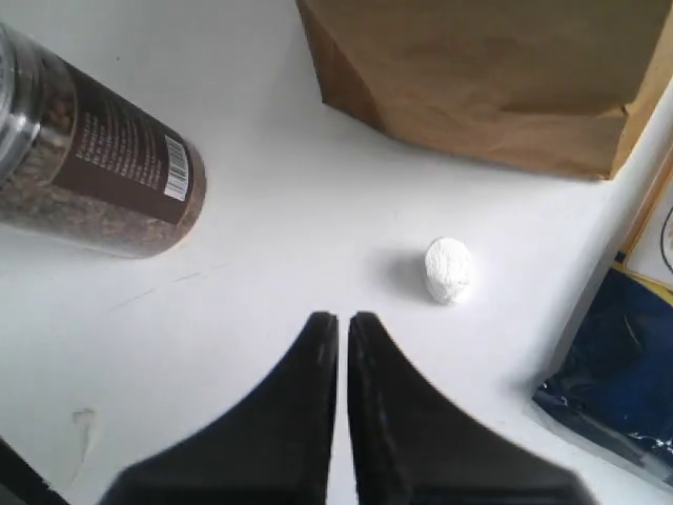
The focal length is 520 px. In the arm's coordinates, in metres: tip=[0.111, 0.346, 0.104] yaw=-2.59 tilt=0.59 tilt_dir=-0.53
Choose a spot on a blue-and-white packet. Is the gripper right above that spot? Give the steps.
Blue-and-white packet: at (610, 389)
Where the gripper would land: (414, 348)
Gap right in the picture ~ 0.073 m
Gap up in the picture ~ -0.011 m
Picture right, in the arm's axes = (cos(yaw), sin(yaw)) = (cos(-2.59), sin(-2.59)) = (-0.852, -0.524)
Picture up, in the arm's axes = (-sin(yaw), cos(yaw)) = (0.524, -0.852)
Move = gap right * picture right + gap up * picture up = 0.073 * (-0.852, -0.524) + (-0.011) * (0.524, -0.852) = (-0.068, -0.029) m
Goal = tip + move = (0.111, 0.346) + (-0.068, -0.029) = (0.043, 0.317) m
Distance to move = sqrt((-0.068)**2 + (-0.029)**2) = 0.074 m
Lined up (within 0.02 m)? 0.074 >= 0.02, so no
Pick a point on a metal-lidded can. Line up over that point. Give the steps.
Metal-lidded can: at (95, 168)
Where the gripper would land: (414, 348)
Gap right in the picture ~ -0.116 m
Gap up in the picture ~ 0.070 m
Picture right, in the arm's axes = (cos(yaw), sin(yaw)) = (cos(-2.59), sin(-2.59)) = (-0.852, -0.524)
Picture up, in the arm's axes = (-sin(yaw), cos(yaw)) = (0.524, -0.852)
Move = gap right * picture right + gap up * picture up = -0.116 * (-0.852, -0.524) + 0.070 * (0.524, -0.852) = (0.136, 0.001) m
Goal = tip + move = (0.111, 0.346) + (0.136, 0.001) = (0.247, 0.347) m
Distance to move = sqrt(0.136**2 + 0.001**2) = 0.136 m
Lined up before moving (within 0.02 m)? 0.136 >= 0.02, so no
